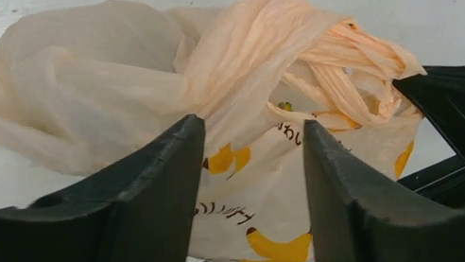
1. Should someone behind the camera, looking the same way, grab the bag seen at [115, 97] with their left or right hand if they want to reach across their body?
Right
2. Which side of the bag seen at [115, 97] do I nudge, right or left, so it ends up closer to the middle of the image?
Left
